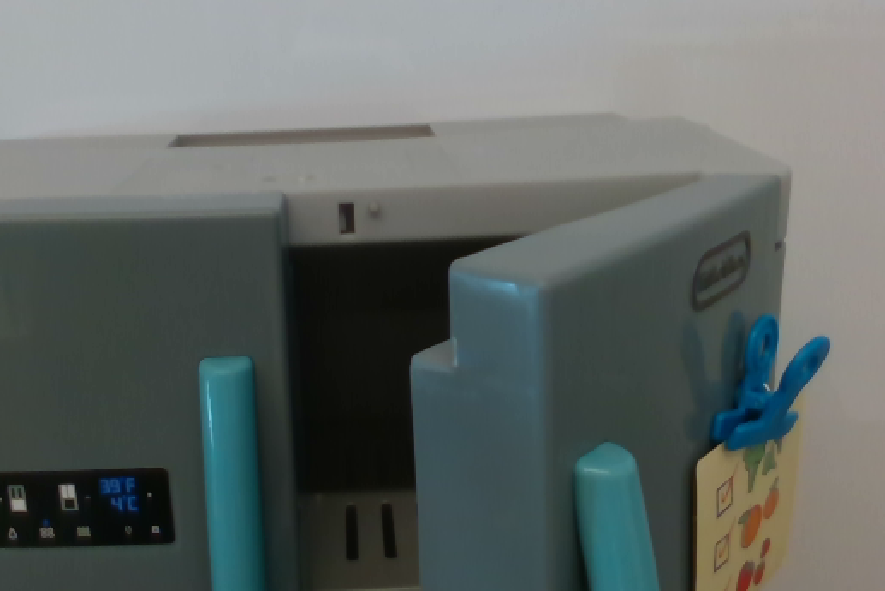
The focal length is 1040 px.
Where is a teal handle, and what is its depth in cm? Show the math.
Location: (613, 525)
Edge pixels: (589, 585), (656, 576)
Span in the image = sqrt((656 - 589)^2 + (585 - 576)^2) = 68 px
Real span: about 1.7 cm
Distance = focal length * real span / span in the image = 1040 * 1.7 / 68 = 26.0 cm
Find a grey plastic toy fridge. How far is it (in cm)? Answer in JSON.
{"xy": [125, 410], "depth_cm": 34.0}
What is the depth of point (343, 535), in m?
0.459
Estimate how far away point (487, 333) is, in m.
0.252
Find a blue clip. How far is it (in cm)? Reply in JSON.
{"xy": [760, 418], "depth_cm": 33.6}
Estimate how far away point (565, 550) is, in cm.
26.3
